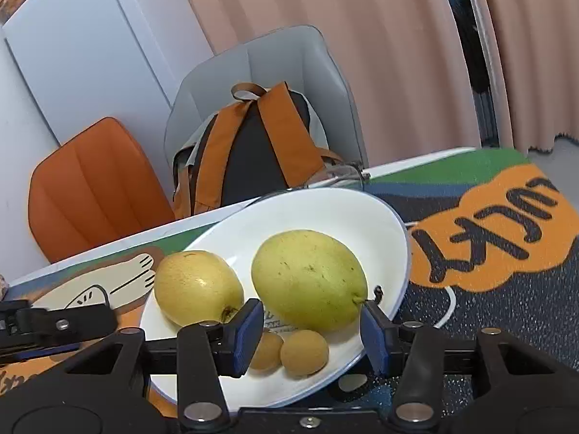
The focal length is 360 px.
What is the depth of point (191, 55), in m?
1.102
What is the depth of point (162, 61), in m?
0.915
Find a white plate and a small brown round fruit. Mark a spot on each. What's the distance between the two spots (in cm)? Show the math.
White plate: pixel (365, 223), depth ~ 26.5 cm
Small brown round fruit: pixel (305, 350), depth ~ 19.5 cm
Difference in the image plane ~ 8.3 cm
Depth difference = 26.5 - 19.5 = 7.0 cm
Total distance = sqrt(difference in the image plane**2 + depth difference**2) = sqrt(8.3**2 + 7.0**2) = 10.9 cm
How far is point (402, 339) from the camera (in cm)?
9.6
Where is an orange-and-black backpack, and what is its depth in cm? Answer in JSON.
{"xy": [255, 149], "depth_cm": 65.2}
